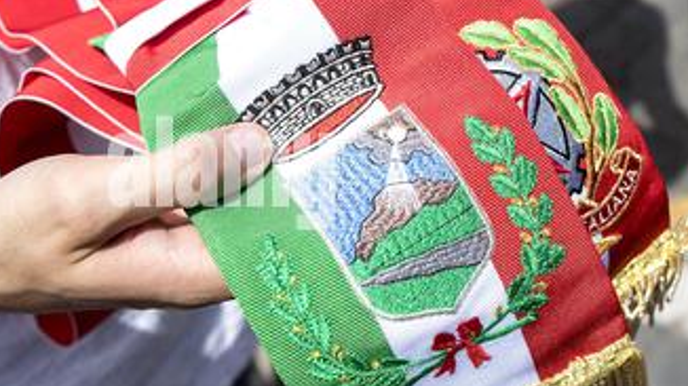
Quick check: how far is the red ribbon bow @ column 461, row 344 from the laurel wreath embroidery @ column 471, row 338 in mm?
My estimate is 4 millimeters.
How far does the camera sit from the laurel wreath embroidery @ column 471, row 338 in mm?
Looks like 557 millimeters.
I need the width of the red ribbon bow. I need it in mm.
Approximately 20 millimeters.
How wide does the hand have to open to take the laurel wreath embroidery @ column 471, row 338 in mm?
About 95 millimeters, judging by the image.
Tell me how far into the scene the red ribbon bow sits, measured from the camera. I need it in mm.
The red ribbon bow sits about 557 millimeters away.
